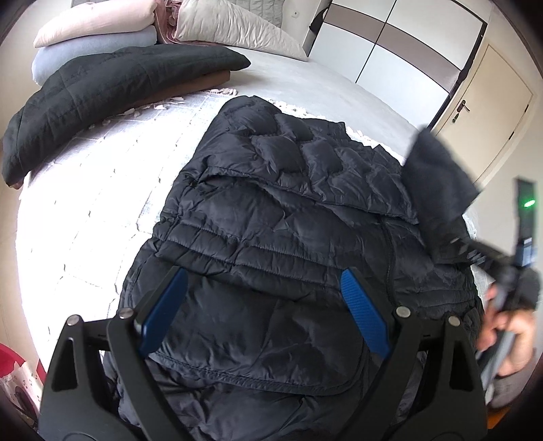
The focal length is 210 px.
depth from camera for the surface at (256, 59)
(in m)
about 0.797 meters
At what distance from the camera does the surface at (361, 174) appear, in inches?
about 11.0 inches
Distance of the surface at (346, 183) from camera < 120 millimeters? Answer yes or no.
no
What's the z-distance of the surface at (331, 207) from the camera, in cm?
about 23.8 centimeters
